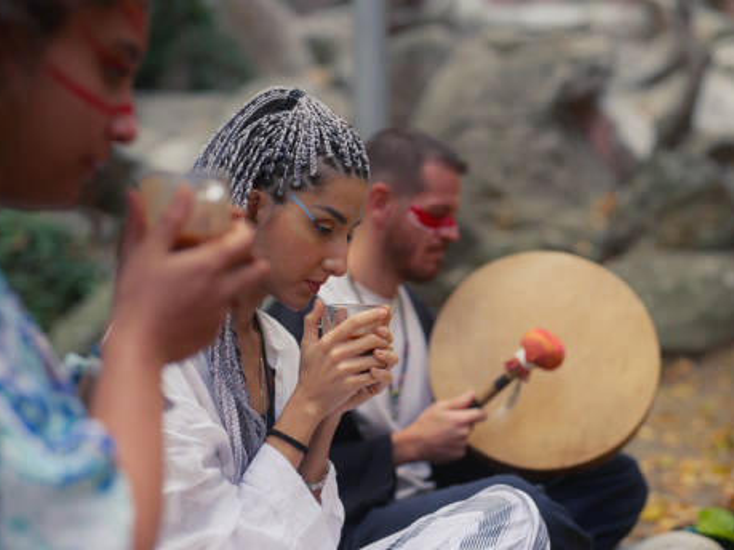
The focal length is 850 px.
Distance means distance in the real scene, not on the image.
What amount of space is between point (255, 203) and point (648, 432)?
4.01 meters

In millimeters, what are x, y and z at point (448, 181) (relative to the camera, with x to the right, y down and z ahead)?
(318, -364, 3289)

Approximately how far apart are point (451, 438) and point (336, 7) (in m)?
14.0

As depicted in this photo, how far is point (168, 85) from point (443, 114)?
5.10 metres

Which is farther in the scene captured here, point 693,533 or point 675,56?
point 675,56

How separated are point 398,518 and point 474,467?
27.3 inches

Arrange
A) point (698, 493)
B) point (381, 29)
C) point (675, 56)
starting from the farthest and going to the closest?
point (675, 56)
point (381, 29)
point (698, 493)

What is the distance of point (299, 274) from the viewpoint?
2.11 metres

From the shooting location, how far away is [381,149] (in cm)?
341

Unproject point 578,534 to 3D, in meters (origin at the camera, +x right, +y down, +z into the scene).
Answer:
(0.64, 0.78, 2.53)

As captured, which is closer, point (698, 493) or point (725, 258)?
point (698, 493)

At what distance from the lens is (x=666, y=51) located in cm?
1399

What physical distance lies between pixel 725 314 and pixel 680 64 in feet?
20.7

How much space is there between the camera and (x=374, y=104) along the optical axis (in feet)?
18.0

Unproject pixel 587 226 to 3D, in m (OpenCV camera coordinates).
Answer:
(1.93, -0.43, 7.33)

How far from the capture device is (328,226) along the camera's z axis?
214 cm

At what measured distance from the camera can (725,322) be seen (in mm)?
6128

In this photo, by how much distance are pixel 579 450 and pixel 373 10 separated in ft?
11.9

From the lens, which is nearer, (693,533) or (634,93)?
(693,533)

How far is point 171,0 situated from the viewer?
11.5 meters

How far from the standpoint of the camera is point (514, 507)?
2226 millimetres

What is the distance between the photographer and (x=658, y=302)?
20.2 feet

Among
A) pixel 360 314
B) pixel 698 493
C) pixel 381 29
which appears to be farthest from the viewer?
pixel 381 29
